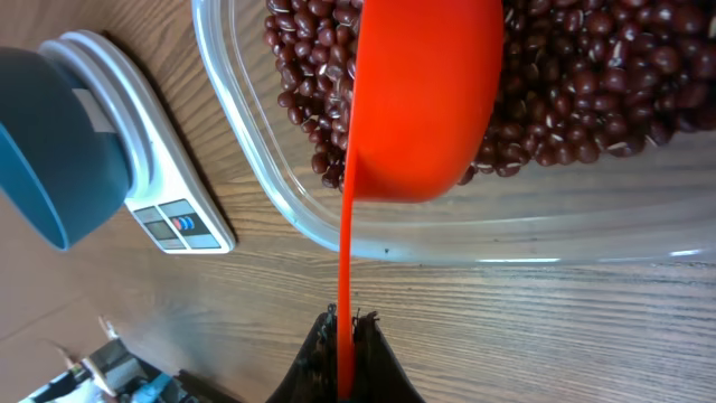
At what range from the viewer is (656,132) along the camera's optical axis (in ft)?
0.312

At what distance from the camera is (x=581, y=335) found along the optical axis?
0.178m

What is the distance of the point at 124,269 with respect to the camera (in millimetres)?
624

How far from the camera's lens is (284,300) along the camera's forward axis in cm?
33.9

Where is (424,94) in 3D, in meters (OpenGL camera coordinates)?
(0.017, 0.026, -0.091)

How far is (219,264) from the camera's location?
1.270ft

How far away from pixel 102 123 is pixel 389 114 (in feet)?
0.885

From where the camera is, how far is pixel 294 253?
0.962 ft

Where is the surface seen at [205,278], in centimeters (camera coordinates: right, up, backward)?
(-17.7, -9.2, -42.9)

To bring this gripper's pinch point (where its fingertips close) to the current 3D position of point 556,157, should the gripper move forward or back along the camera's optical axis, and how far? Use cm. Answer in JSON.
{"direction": "forward", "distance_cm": 1.9}

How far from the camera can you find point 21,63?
0.811ft

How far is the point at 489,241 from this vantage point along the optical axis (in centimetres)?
18.4

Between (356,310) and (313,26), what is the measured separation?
21.1 cm

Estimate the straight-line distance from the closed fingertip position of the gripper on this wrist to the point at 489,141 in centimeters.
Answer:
7.8

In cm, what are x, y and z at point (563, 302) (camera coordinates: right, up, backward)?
(10.2, -5.0, -17.6)

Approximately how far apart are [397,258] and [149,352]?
92.3cm

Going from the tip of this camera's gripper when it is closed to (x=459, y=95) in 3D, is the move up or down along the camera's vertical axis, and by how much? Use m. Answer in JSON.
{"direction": "up", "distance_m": 0.061}

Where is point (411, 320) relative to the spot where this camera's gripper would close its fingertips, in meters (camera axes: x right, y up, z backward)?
(0.039, -0.047, -0.153)

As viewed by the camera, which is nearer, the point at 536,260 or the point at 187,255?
the point at 536,260

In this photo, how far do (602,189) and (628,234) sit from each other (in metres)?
0.022

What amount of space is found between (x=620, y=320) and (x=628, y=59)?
12.3 centimetres

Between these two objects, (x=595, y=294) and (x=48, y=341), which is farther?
(x=48, y=341)

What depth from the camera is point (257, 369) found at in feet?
1.530

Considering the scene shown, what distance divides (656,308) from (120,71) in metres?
0.363

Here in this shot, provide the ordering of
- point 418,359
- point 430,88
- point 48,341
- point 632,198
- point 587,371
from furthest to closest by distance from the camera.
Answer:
point 48,341, point 418,359, point 587,371, point 632,198, point 430,88

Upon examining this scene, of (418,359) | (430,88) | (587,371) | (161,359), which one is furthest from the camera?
(161,359)

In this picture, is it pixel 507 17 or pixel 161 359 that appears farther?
pixel 161 359
